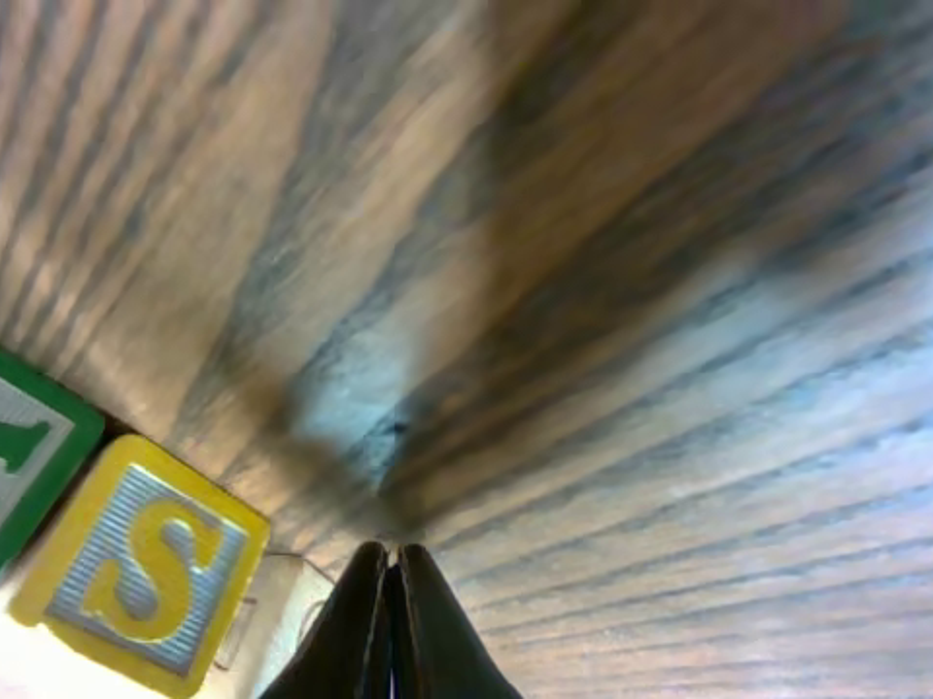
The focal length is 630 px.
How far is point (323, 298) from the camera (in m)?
0.063
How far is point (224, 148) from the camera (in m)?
0.054
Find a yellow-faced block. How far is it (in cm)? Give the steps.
Location: (146, 562)
Opposite edges: (61, 519), (236, 609)
Apparent size = sqrt((236 - 61)^2 + (609 - 519)^2) = 197 px
Physical size: about 2.9 cm
Distance = focal length * physical size / apparent size = 630 * 2.9 / 197 = 9.3 cm
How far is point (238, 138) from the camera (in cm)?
5.3
